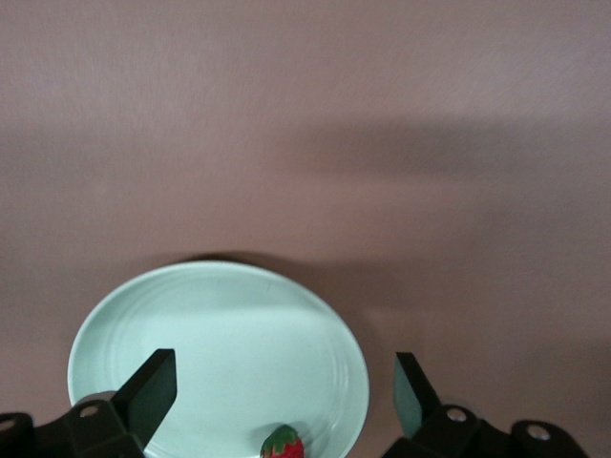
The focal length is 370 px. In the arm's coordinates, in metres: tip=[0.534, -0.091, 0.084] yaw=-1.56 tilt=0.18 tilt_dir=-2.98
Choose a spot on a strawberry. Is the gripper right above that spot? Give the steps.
Strawberry: at (283, 445)
Spot straight below the gripper: (289, 296)
Offset right in the image ≈ -0.007 m
Offset up in the image ≈ -0.114 m
Image right, in the arm's axes = (cos(yaw), sin(yaw)) = (cos(-1.56), sin(-1.56)) = (0.011, -1.000)
Image up, in the arm's axes = (-sin(yaw), cos(yaw)) = (1.000, 0.011)
Move = offset right · image right + offset up · image up = -0.007 · (0.011, -1.000) + (-0.114) · (1.000, 0.011) = (-0.114, 0.006) m
Target = tip + move = (0.534, -0.091) + (-0.114, 0.006) = (0.420, -0.085) m
Length of the move = √((-0.114)² + 0.006²) = 0.114 m
Lined up (within 0.02 m)? 0.114 ≥ 0.02, so no
